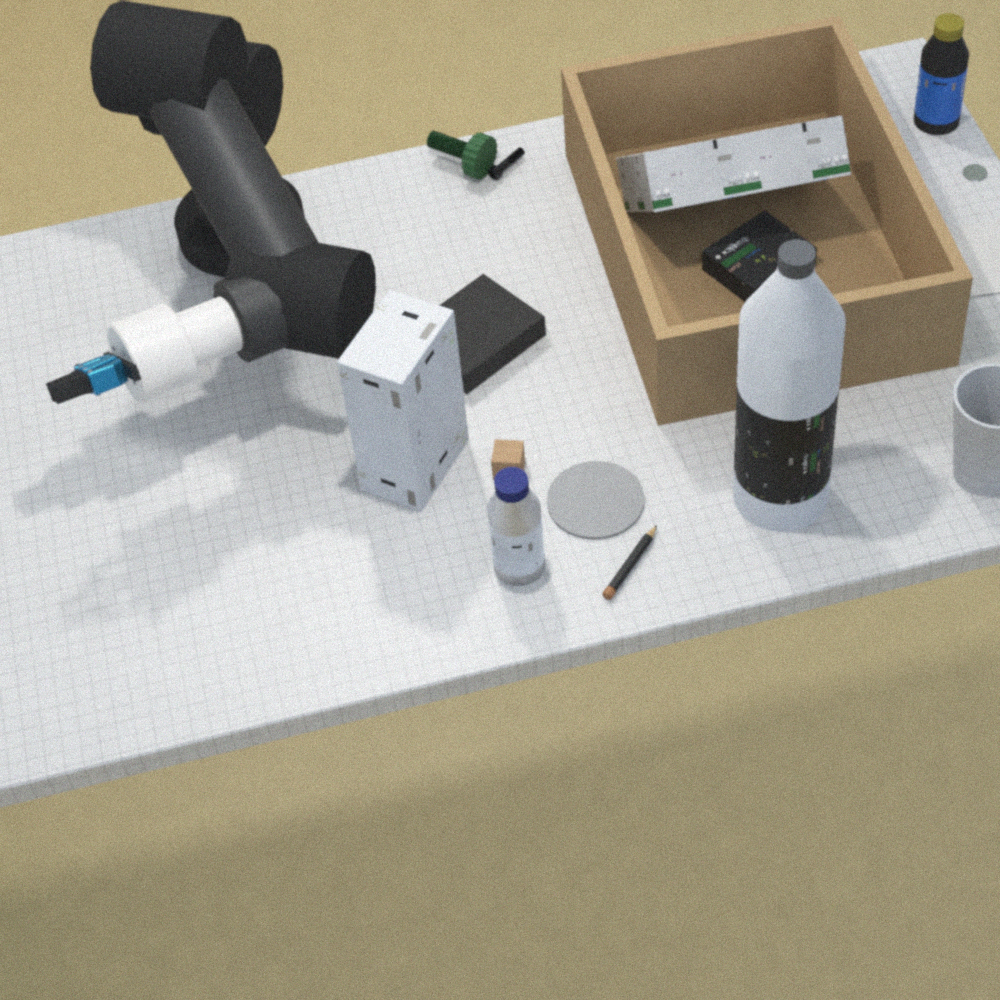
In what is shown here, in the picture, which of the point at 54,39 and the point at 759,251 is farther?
the point at 54,39

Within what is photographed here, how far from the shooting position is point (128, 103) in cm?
186.2

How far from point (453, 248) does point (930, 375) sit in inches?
20.05

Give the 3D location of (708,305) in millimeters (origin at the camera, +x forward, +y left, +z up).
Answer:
(2013, -209, 195)

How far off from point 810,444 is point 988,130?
1.759 m

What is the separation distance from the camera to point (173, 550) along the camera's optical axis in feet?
6.121

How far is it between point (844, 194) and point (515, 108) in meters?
1.417

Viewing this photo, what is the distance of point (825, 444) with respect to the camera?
5.765 ft

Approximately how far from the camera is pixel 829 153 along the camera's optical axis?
1.951 meters

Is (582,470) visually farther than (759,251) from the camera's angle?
No

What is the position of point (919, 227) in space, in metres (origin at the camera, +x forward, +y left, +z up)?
(1.936, -0.405, 0.263)

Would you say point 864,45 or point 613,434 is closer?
point 613,434

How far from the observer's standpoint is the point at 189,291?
2078 mm

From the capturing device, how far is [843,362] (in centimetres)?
190.5

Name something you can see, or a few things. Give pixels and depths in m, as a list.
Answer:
- box [734,165]: 1.943 m
- bottle [787,394]: 1.686 m

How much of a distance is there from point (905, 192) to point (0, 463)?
3.015ft

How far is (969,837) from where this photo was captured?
250.7 cm

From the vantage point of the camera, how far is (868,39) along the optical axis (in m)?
3.484
